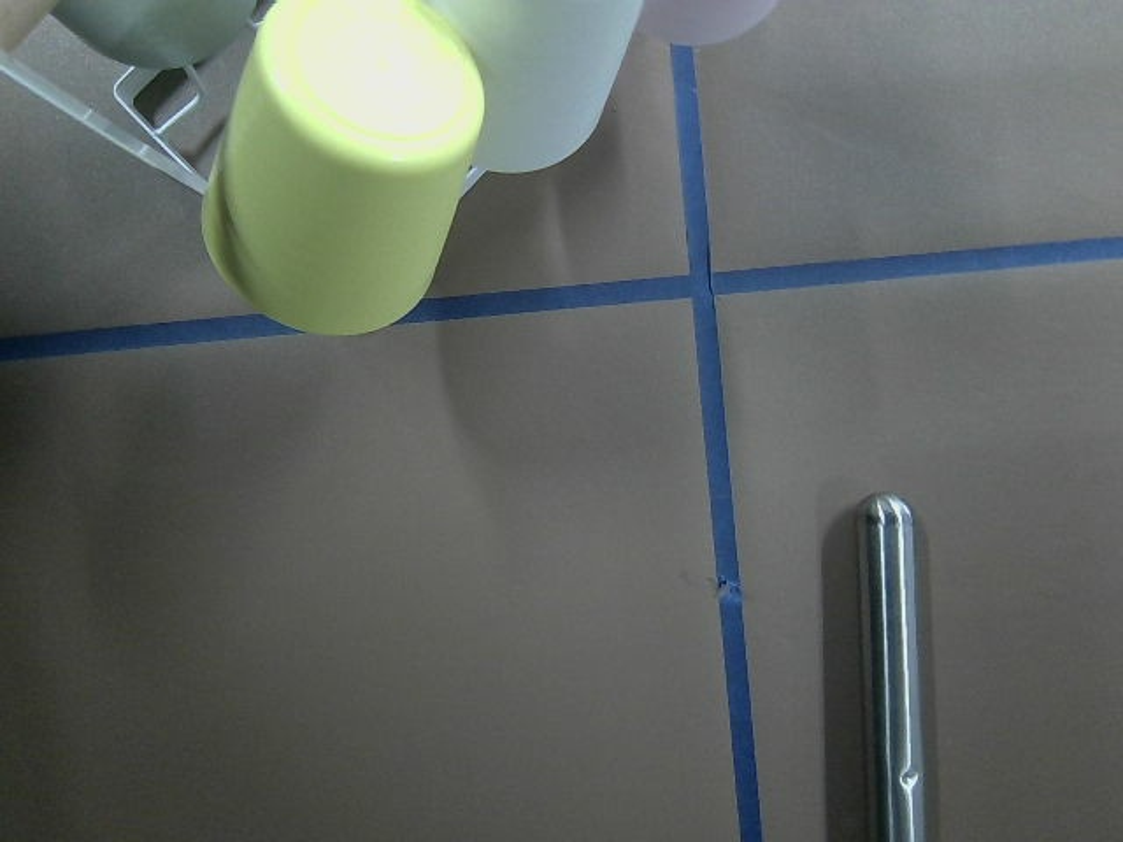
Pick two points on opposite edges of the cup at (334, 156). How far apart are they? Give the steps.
Real span ≈ 6.1 cm
Edges: (228, 124), (458, 195)
Span in pixels = √((458 - 228)² + (195 - 124)²) = 241 px
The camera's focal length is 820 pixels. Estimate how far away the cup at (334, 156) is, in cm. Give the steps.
Depth = focal length · real span / span in pixels = 820 · 6.1 / 241 = 20.8 cm
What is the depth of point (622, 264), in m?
0.35
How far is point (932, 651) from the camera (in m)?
0.36
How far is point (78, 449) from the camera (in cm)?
34.6
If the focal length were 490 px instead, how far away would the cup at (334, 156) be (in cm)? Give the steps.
Depth = focal length · real span / span in pixels = 490 · 6.1 / 241 = 12.4 cm
